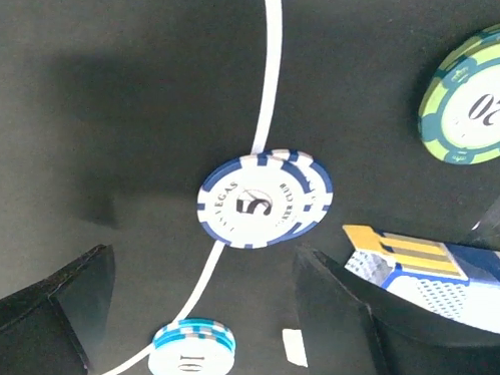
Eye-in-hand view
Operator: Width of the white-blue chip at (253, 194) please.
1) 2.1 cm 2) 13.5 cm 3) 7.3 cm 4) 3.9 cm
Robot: 4
